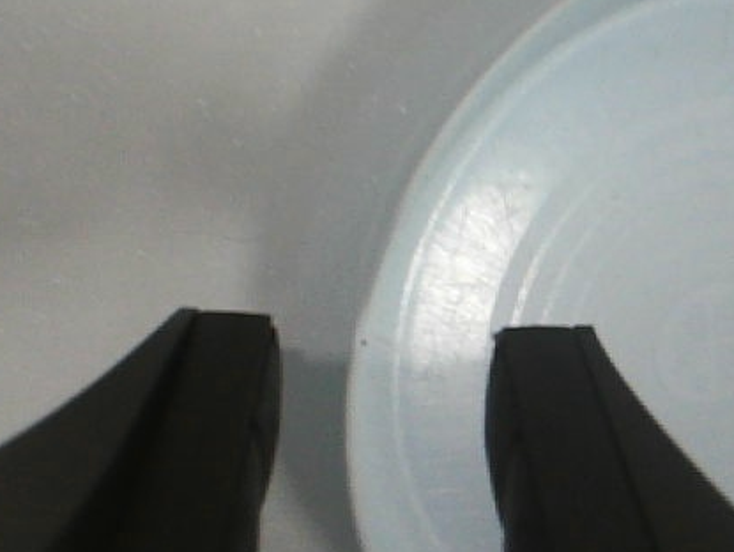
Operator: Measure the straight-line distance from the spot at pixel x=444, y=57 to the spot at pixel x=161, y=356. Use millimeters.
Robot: 90 millimeters
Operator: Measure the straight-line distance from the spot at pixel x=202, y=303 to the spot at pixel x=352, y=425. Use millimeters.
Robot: 40 millimeters
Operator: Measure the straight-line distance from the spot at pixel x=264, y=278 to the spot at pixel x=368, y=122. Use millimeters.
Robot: 36 millimeters
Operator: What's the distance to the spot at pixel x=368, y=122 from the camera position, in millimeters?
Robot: 166 millimeters
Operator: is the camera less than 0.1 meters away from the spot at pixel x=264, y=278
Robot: no
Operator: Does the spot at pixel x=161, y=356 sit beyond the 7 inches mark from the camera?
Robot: no
